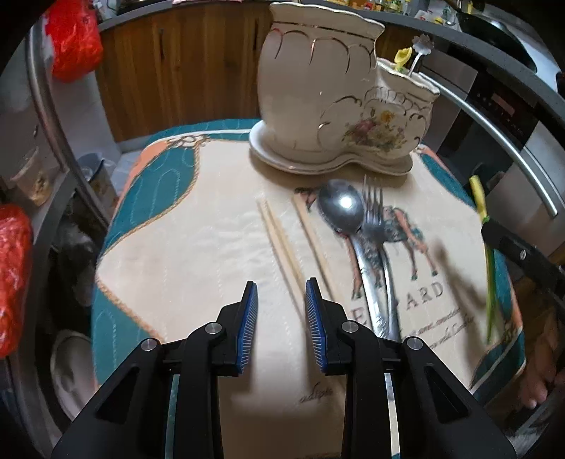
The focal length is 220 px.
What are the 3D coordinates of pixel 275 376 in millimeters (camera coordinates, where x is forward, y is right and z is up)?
(106, -5, -82)

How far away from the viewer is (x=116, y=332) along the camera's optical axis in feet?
0.325

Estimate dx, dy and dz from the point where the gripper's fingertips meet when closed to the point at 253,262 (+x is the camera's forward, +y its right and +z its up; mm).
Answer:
(15, -20, 15)

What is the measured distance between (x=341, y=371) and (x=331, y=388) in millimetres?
61

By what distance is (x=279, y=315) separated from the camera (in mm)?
128

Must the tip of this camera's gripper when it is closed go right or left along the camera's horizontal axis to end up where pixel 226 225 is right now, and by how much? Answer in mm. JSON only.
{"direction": "left", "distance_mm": 42}

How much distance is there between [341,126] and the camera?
0.479ft

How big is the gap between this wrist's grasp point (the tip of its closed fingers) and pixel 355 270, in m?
0.057

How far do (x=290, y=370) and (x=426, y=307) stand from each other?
0.115m

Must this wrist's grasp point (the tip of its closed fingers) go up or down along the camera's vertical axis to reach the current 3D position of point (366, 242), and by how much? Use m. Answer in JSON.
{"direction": "up", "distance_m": 0.028}

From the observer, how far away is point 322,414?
93 mm

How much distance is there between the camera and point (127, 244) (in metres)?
0.135

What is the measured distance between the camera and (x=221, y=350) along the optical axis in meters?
0.067

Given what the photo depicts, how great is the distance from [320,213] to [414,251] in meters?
0.093

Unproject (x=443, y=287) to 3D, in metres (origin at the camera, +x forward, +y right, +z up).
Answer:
(0.149, 0.141, -0.048)

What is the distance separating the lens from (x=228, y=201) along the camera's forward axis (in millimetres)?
173

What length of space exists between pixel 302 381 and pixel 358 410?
0.247 feet

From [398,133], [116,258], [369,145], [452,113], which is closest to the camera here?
[116,258]

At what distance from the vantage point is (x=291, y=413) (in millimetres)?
93

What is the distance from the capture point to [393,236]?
174 mm

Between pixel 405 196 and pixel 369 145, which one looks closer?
pixel 369 145

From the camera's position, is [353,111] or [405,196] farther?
[405,196]

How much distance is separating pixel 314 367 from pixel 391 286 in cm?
8.2

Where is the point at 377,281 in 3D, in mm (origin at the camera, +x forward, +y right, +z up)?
(148, 70, -35)

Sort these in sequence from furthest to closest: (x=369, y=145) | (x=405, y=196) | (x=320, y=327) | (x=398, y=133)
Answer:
(x=405, y=196), (x=369, y=145), (x=398, y=133), (x=320, y=327)

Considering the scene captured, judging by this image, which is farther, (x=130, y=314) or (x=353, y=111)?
(x=353, y=111)

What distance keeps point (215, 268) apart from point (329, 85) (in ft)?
0.466
